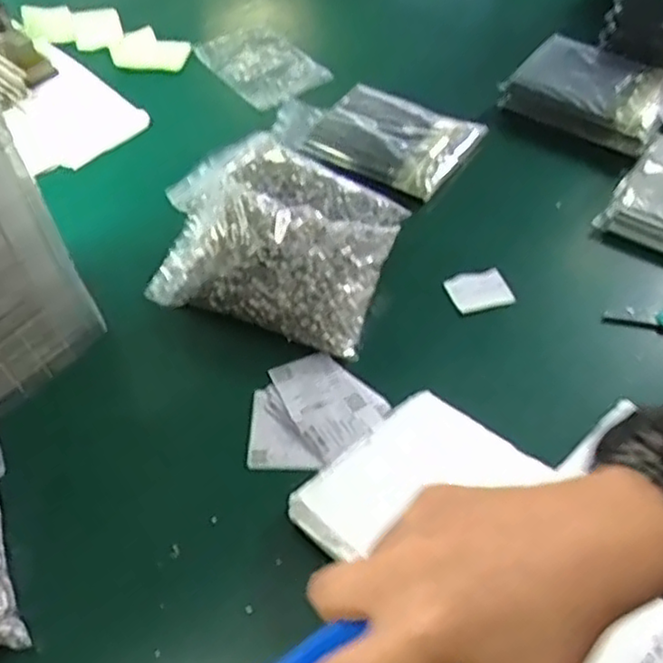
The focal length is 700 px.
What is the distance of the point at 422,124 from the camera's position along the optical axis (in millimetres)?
894

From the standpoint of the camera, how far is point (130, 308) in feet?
2.395

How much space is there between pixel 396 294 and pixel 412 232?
90 mm

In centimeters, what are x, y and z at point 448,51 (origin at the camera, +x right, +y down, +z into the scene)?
(23.0, -55.0, 137.6)

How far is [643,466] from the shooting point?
0.264 m

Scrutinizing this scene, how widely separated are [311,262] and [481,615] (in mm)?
474

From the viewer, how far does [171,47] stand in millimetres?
1029

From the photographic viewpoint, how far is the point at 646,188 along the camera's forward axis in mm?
768

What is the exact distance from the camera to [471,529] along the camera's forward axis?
256mm

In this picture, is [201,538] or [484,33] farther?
[484,33]

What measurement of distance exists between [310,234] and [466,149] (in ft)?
0.872

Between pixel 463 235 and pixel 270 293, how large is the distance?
376mm

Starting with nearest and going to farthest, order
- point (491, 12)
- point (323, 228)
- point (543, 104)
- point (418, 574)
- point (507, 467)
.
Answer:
point (418, 574) < point (507, 467) < point (323, 228) < point (543, 104) < point (491, 12)

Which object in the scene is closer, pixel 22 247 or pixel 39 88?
pixel 22 247

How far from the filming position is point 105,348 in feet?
2.309

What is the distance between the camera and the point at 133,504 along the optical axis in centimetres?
59.5

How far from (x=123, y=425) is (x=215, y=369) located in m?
0.099

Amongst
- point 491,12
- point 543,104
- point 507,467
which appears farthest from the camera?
point 491,12

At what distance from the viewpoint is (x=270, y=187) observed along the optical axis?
0.772 m

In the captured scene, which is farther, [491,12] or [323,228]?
[491,12]

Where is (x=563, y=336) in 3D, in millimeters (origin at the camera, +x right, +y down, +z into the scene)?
(240, 5, 725)

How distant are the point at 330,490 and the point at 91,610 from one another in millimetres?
202

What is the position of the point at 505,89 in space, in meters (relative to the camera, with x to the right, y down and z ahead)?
(0.226, -0.314, 0.908)
